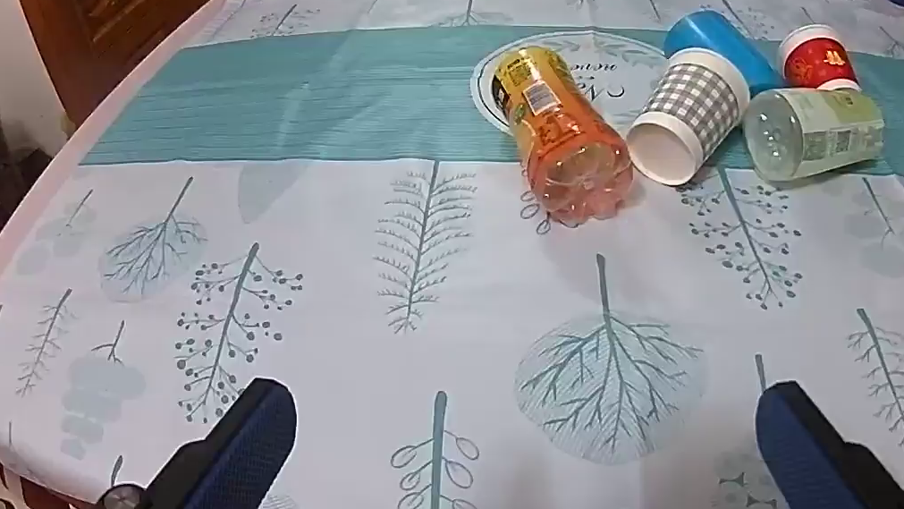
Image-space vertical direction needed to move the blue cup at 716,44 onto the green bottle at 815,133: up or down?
down
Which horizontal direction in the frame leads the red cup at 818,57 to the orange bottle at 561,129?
left
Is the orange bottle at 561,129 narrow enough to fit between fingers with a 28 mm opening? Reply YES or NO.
NO
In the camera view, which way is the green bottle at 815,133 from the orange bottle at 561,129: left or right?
right
